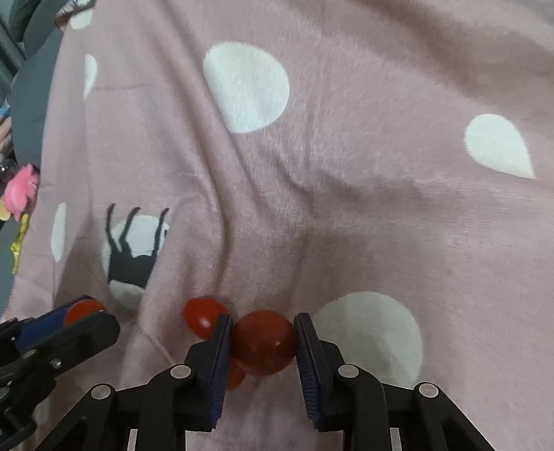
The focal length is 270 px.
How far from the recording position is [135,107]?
7.08 inches

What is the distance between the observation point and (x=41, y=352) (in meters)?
0.071

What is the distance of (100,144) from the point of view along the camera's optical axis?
0.182 metres

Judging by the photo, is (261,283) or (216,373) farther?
(261,283)

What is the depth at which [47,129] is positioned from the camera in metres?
0.252

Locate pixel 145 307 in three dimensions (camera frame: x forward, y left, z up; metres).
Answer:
(0.135, 0.075, -0.045)

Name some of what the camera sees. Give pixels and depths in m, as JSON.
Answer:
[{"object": "pink white-spotted blanket", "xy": [352, 196], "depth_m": 0.164}]

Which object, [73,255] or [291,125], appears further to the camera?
[73,255]

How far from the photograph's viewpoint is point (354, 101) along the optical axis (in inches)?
6.52

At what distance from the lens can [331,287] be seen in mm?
154

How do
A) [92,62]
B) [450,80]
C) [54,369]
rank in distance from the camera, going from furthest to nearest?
1. [92,62]
2. [450,80]
3. [54,369]

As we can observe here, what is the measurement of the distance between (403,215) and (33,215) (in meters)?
0.449

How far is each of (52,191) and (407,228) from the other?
1.311 feet

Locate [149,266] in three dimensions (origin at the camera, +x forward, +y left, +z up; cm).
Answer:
(17.8, 9.2, -2.9)

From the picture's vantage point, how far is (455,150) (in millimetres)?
150

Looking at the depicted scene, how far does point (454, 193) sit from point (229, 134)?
0.150 m

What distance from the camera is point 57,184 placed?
0.262 m

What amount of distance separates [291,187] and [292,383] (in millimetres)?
118
